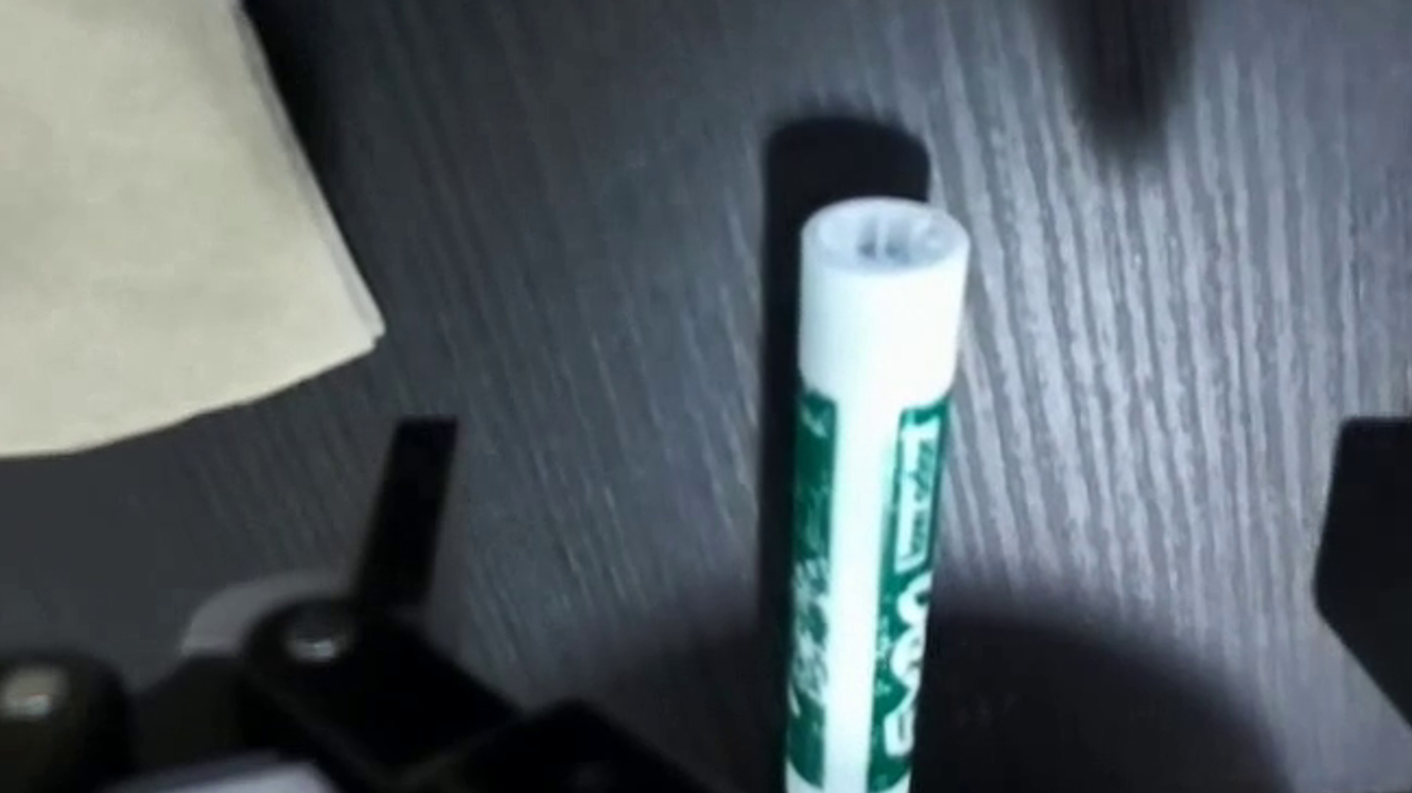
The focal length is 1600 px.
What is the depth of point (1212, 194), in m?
0.183
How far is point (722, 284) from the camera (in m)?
0.189
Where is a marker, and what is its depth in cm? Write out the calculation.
Location: (881, 245)
Edge pixels: (793, 520), (932, 526)
Span in pixels = sqrt((932 - 793)**2 + (526 - 520)**2) = 139 px
True span ~ 1.6 cm
Depth = focal length * true span / span in pixels = 1600 * 1.6 / 139 = 18.4 cm
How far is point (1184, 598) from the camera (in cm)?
21.5
